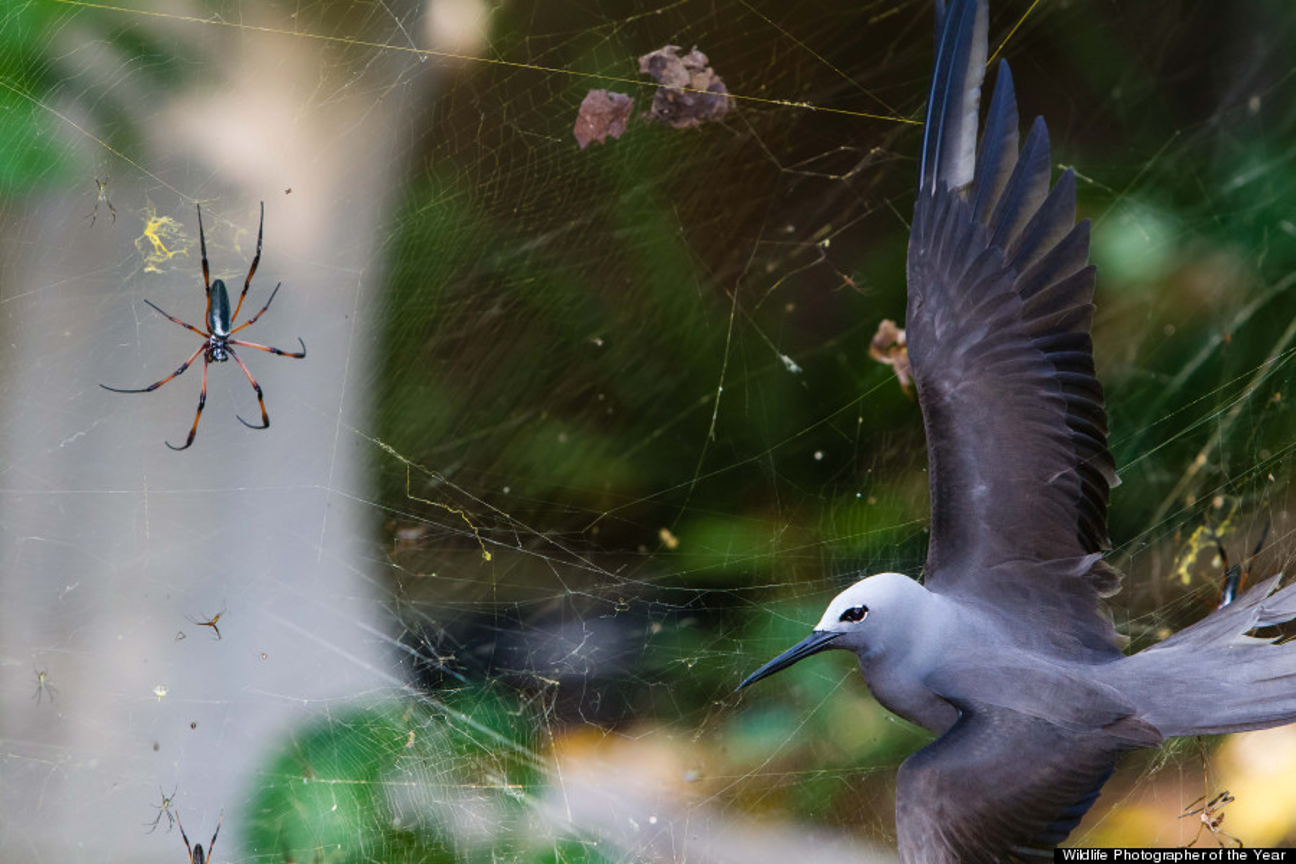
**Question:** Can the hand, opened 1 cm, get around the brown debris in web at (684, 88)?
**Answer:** no

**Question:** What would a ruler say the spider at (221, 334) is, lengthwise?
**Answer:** 8.8 cm

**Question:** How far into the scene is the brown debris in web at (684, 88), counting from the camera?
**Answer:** 58.5 cm

